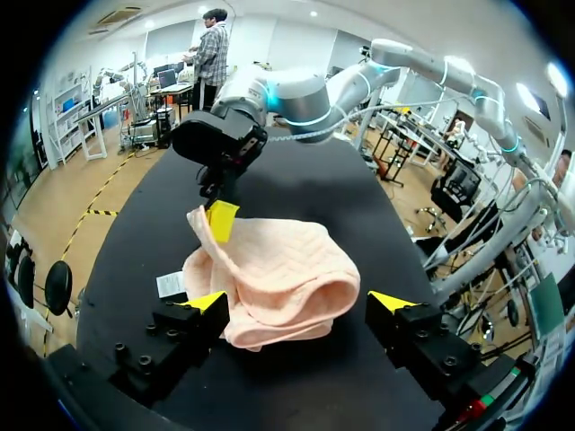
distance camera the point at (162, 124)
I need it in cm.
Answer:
156.5 cm
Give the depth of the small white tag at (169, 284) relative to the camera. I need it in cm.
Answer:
22.0 cm
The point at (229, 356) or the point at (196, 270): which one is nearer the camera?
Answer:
the point at (229, 356)
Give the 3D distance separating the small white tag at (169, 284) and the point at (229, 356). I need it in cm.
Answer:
13.0 cm
